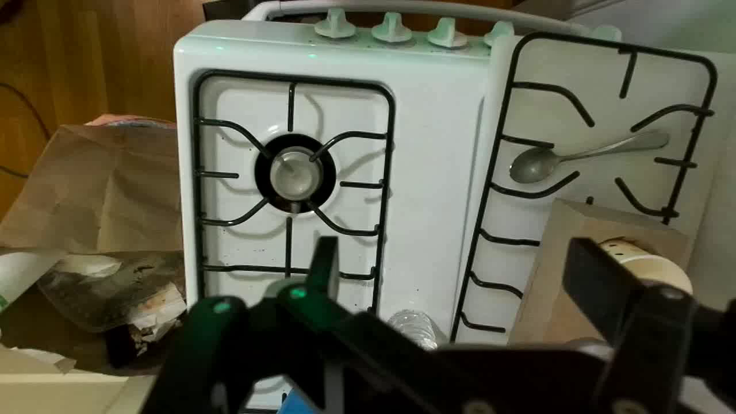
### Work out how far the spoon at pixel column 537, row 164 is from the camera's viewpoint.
48.0 centimeters

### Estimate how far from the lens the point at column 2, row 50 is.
134.8 centimeters

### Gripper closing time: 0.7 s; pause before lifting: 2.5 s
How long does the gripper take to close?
0.7 s

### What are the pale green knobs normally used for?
They are used to turn the burners on and off and adjust the flame.

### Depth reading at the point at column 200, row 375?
8.4 centimeters

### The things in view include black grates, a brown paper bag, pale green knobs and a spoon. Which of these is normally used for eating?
Spoon

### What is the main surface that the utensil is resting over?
It is resting over the top of a white gas stove.

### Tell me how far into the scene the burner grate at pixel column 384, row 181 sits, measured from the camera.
52.0 centimeters

